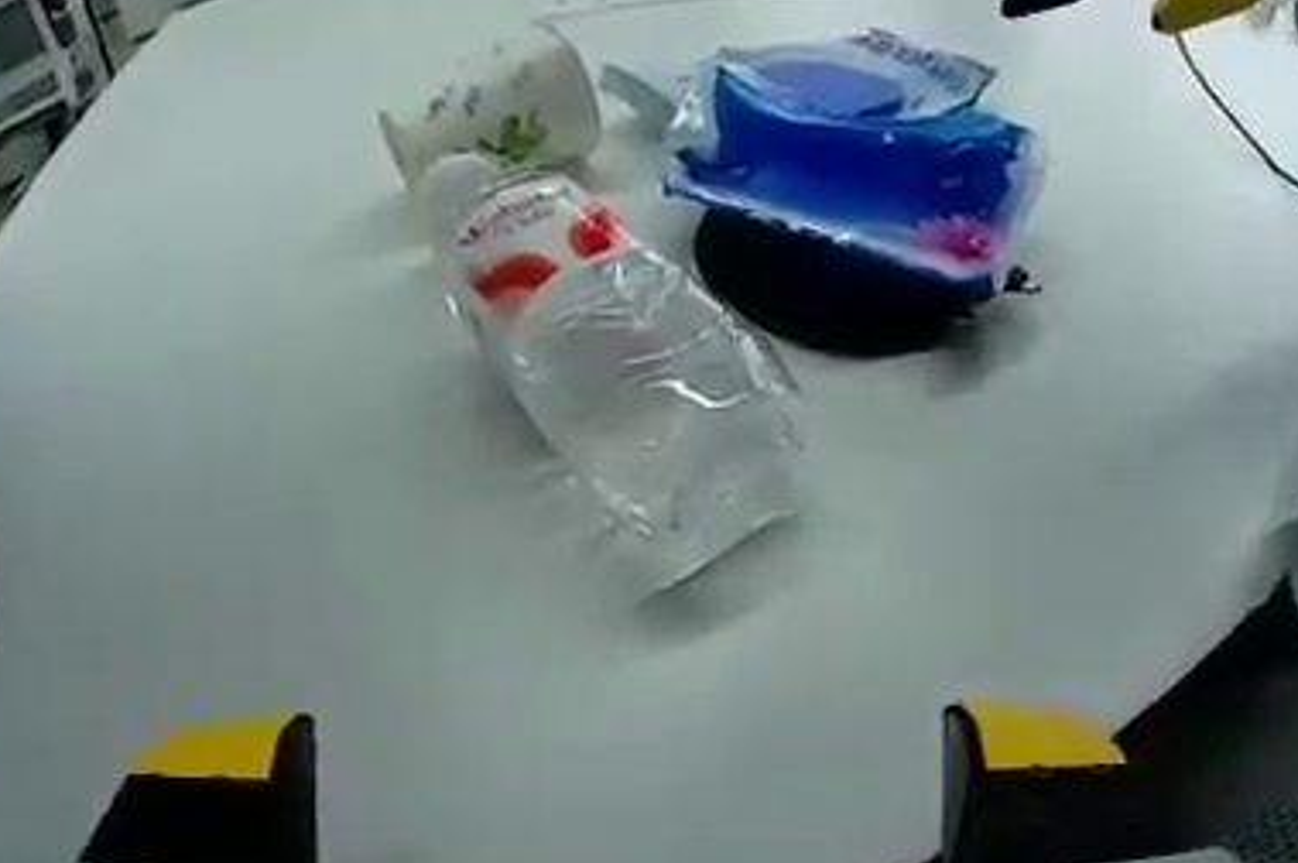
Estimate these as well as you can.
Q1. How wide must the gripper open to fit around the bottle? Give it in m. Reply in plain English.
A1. It's about 0.056 meters across.

